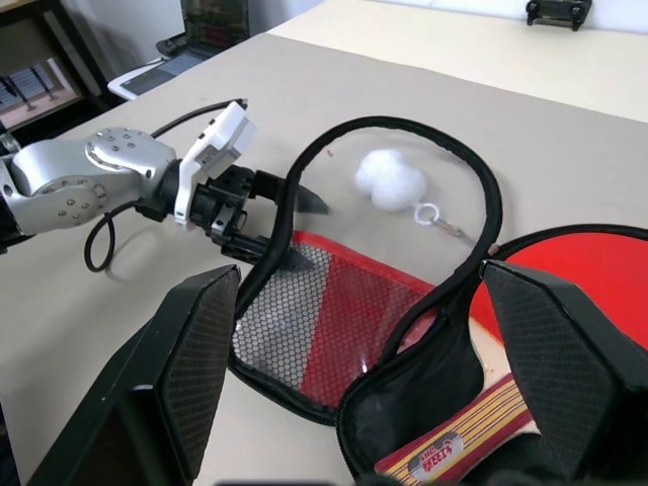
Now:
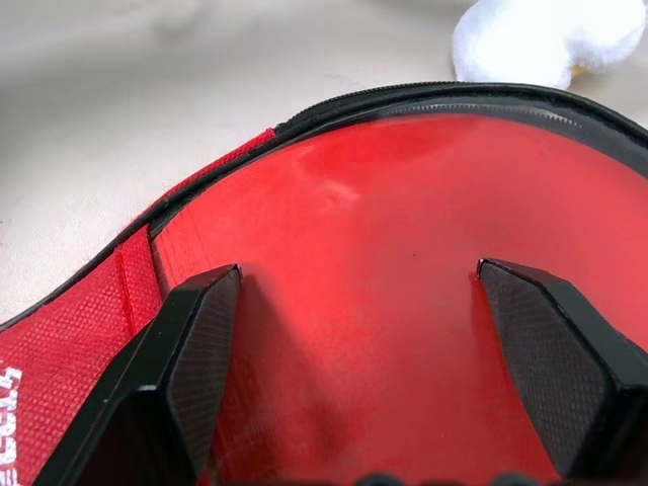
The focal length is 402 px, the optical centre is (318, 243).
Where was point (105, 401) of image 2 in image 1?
on the gripper
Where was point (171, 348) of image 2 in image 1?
on the gripper
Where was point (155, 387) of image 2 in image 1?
on the gripper
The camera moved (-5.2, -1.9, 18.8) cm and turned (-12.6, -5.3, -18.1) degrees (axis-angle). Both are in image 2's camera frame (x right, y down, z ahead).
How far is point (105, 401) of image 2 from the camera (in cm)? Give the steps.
In image 1: it moves with the camera, so can't triangulate
Estimated depth ~ 5.8 cm
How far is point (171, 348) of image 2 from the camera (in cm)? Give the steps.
In image 1: it moves with the camera, so can't triangulate
Estimated depth ~ 6.5 cm
